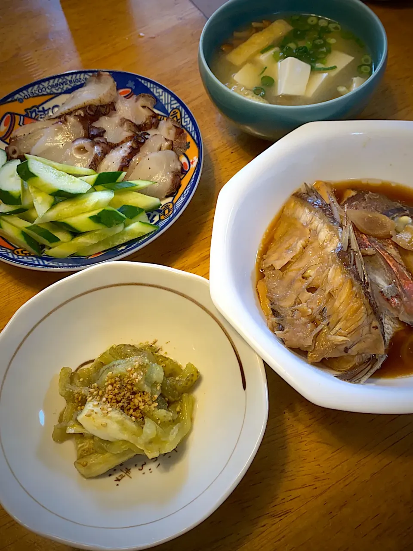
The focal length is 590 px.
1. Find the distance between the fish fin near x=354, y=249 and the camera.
About 314 millimetres
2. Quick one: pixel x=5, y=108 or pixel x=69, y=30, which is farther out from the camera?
Pixel x=69, y=30
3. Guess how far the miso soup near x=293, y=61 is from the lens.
About 379 millimetres
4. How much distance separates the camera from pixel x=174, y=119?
About 397 millimetres
